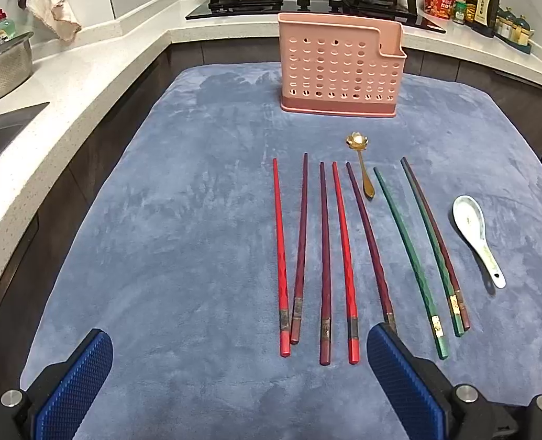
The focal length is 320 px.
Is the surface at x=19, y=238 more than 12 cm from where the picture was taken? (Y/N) Y
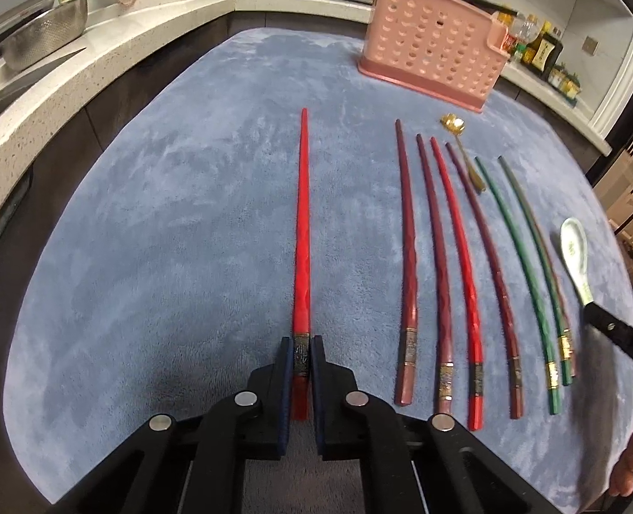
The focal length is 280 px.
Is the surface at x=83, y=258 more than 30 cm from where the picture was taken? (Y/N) N
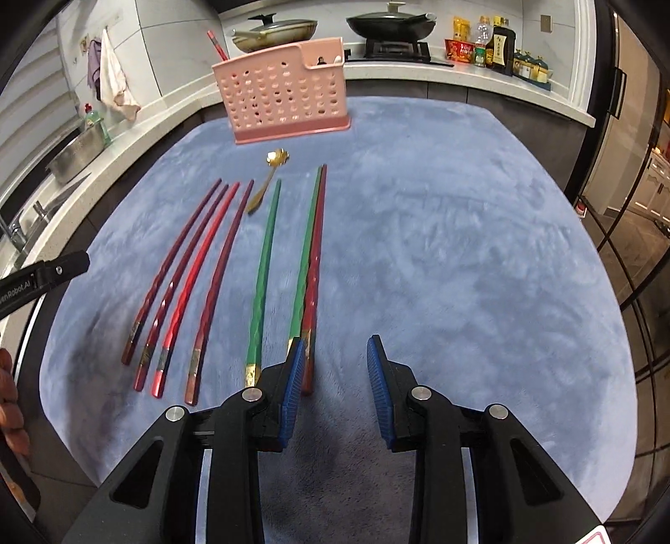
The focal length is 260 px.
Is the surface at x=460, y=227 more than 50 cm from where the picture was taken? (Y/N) N
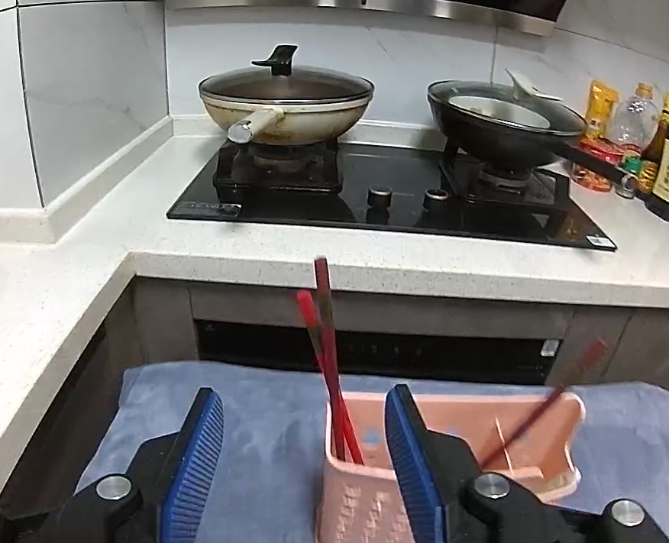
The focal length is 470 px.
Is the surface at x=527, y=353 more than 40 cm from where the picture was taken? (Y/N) Y
